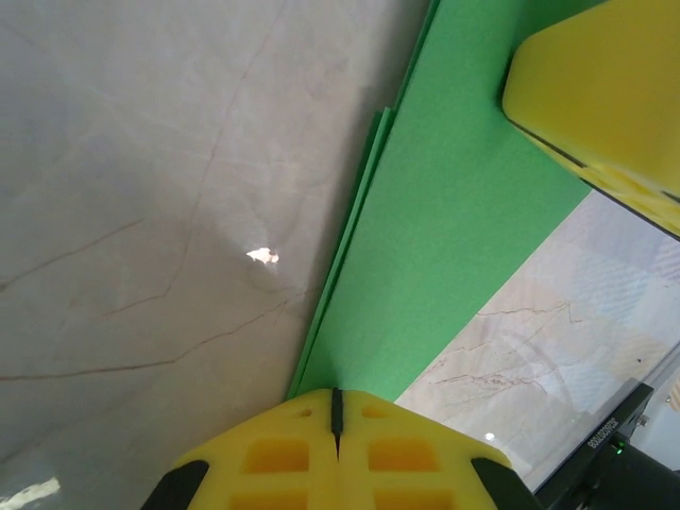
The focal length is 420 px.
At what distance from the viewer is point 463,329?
12.3cm

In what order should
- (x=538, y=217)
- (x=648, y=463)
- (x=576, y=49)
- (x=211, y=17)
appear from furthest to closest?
(x=648, y=463) → (x=538, y=217) → (x=576, y=49) → (x=211, y=17)

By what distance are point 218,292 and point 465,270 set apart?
6.7cm

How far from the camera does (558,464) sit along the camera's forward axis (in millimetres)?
289

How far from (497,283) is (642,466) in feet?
0.99

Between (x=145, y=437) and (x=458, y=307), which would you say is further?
(x=458, y=307)

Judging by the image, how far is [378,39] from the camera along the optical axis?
6.6cm

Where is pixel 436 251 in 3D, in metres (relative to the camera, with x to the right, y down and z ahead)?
(0.023, -0.001, 0.096)

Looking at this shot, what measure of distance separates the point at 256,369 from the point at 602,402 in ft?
1.05

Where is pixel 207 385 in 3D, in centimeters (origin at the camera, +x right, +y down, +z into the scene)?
(-2.2, 2.2, 7.2)

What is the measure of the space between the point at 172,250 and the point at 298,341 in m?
0.03

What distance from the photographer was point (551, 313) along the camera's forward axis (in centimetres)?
16.4

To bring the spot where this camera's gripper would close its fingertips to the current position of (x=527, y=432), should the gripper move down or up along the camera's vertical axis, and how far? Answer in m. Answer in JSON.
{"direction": "down", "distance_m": 0.054}

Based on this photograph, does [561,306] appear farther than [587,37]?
Yes

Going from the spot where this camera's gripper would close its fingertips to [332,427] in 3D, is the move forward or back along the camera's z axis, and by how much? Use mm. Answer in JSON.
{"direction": "back", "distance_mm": 21}

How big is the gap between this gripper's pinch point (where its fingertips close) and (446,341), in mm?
41

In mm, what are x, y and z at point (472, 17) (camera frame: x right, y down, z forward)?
(25, -43, 75)

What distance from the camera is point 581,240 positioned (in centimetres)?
15.4

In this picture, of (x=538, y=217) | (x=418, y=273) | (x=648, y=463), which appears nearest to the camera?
(x=418, y=273)

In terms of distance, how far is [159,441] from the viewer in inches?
2.76

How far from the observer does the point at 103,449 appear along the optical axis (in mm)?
64

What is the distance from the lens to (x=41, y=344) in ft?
0.17

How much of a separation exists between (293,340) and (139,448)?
0.03 m

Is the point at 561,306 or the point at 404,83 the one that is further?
the point at 561,306

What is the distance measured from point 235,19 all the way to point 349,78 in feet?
0.07

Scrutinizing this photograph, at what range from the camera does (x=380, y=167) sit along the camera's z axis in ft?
0.25

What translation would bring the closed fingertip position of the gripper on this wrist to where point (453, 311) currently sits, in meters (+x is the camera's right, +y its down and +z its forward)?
(0.031, -0.020, 0.020)
